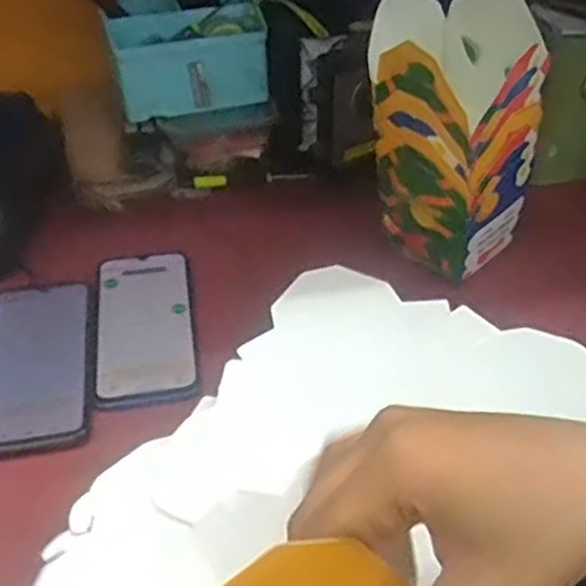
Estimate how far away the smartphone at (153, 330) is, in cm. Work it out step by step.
Edge pixels: (146, 256), (146, 403)
Physical size across the line of sight ≈ 12.0 cm
Apparent size = 403 − 256 = 147 px
Focal length ≈ 740 px
Distance = focal length × physical size ÷ apparent size = 740 × 12.0 ÷ 147 = 60.4 cm
